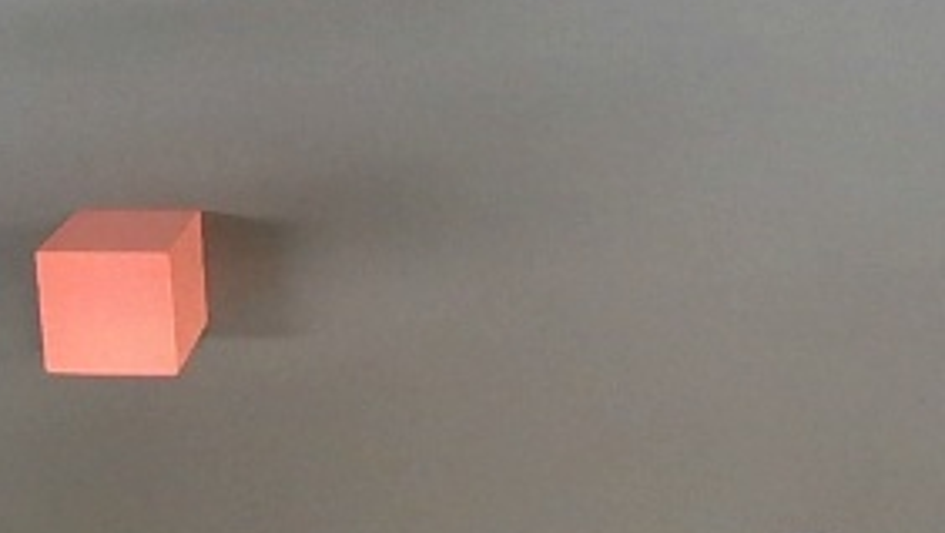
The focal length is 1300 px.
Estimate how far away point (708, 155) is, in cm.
62.5
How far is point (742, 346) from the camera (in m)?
0.650
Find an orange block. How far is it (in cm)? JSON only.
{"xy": [122, 296], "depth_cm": 58.9}
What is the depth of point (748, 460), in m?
0.665
